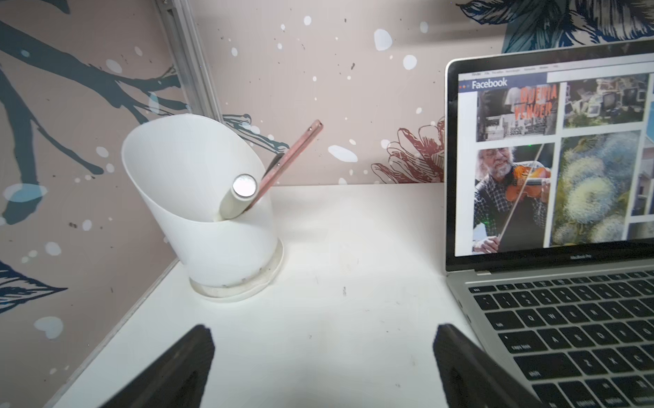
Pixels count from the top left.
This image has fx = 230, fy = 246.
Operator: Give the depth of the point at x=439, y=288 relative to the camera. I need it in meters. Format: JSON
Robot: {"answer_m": 0.260}
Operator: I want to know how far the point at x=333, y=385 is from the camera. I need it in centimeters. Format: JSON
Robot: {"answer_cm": 19.4}
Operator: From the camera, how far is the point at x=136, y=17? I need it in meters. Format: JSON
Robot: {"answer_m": 0.349}
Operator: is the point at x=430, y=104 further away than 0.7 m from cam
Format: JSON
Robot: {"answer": false}
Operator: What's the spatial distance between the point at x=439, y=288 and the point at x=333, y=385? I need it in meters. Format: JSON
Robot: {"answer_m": 0.145}
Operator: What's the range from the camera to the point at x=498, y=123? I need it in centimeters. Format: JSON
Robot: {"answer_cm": 23.3}
